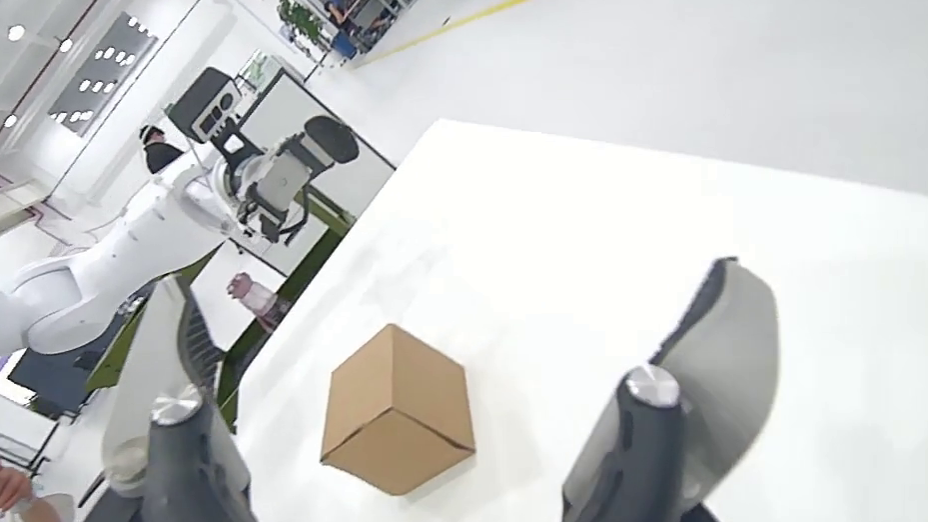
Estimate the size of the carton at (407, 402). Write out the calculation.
Physical span ~ 11.2 cm
Opposite edges: (368, 482), (434, 349)
Apparent span = sqrt((434 - 368)**2 + (482 - 349)**2) = 148 px
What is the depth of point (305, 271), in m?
1.340
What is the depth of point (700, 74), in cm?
138.4
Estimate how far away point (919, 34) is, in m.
0.911
